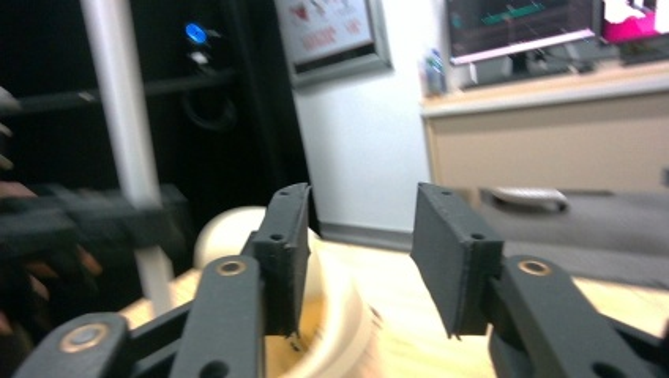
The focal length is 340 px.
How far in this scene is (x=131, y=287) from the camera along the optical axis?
55.71 inches

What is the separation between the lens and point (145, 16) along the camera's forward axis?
1.40 m

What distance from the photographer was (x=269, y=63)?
1.65 metres

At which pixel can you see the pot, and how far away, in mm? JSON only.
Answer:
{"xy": [332, 331], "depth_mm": 216}

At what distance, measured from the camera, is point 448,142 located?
1.47 metres

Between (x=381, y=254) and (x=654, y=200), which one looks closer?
(x=381, y=254)

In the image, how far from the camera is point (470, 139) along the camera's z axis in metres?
1.40

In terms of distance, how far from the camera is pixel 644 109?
3.365 feet

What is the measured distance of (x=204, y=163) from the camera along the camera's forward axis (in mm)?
1625

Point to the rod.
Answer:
(119, 101)

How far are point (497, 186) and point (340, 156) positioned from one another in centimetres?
81.3

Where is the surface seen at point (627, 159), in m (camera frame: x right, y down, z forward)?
(0.943, -0.093, 1.094)

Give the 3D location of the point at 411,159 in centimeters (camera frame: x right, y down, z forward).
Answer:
(36.2, -13.5, 161.2)

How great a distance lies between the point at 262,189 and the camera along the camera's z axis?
1.86m

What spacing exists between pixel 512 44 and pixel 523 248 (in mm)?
892

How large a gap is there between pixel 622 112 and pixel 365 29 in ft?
3.28

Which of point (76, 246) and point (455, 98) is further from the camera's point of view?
point (455, 98)

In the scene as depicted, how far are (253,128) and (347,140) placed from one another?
48.9 cm
